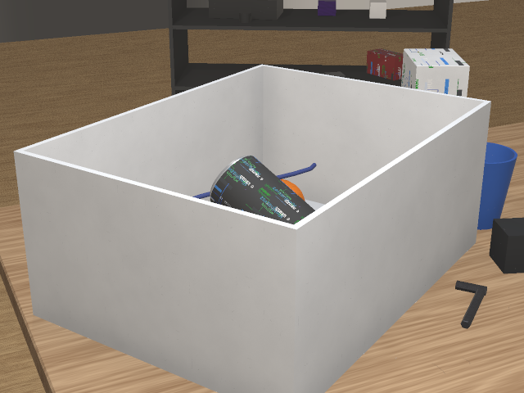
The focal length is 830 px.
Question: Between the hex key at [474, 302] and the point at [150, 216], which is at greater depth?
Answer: The hex key at [474, 302].

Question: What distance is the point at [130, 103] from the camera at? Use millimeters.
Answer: 3891 mm.

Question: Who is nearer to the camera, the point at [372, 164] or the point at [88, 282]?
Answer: The point at [88, 282].

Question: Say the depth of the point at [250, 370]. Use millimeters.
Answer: 668 mm.

